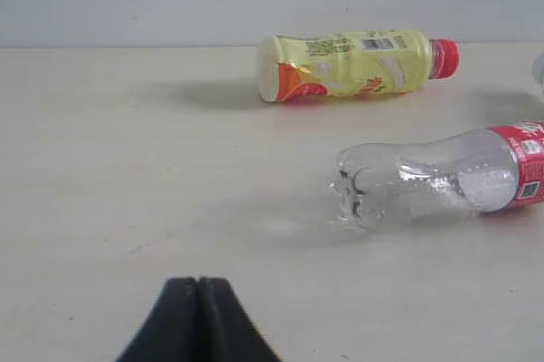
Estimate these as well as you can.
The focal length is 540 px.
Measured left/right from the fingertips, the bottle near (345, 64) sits 13.9 centimetres right.
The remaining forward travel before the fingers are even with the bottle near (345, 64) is 42.1 centimetres.
